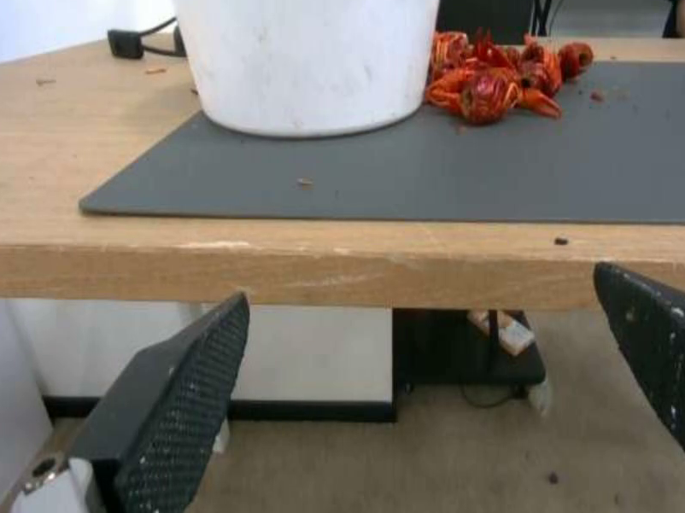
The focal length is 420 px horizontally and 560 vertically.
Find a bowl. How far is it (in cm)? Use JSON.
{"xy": [307, 37], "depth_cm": 25.1}
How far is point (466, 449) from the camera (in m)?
1.074
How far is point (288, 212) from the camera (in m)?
0.202
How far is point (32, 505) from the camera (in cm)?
6.1
